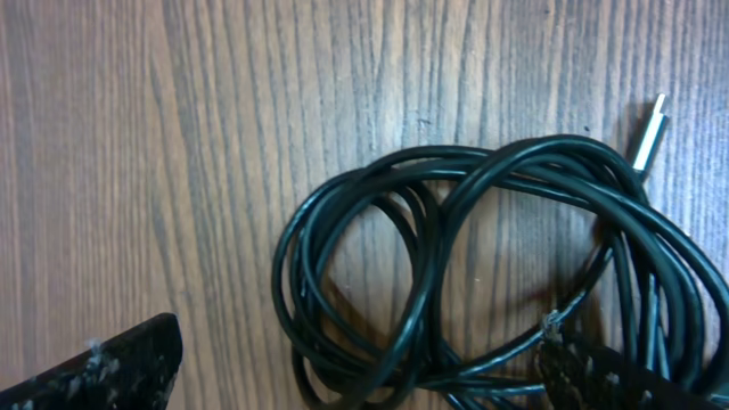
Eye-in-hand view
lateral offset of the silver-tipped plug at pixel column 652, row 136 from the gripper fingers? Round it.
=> That's 10 cm right.
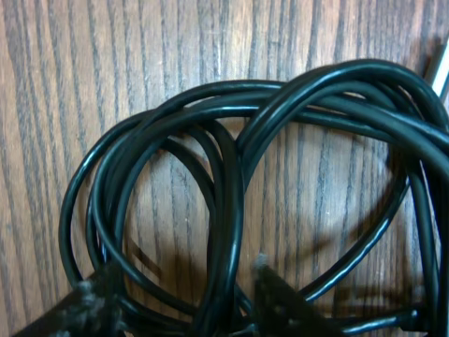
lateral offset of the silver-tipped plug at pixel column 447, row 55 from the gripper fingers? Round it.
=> That's 9 cm right.
